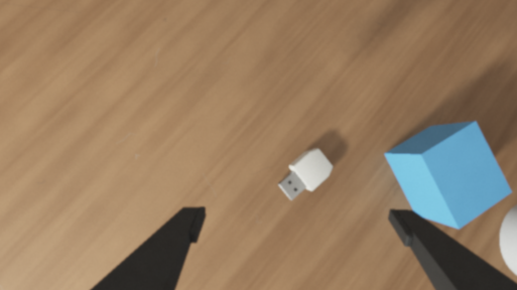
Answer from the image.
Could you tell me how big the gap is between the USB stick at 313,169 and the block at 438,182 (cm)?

approximately 3.9 cm

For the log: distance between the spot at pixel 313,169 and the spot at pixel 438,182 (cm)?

approximately 6.5 cm

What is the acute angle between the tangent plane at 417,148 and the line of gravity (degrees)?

approximately 0°

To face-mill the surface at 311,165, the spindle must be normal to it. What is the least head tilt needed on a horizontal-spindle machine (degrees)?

approximately 90°

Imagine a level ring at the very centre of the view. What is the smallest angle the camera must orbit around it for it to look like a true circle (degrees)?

approximately 9°

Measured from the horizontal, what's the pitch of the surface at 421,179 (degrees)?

approximately 90°

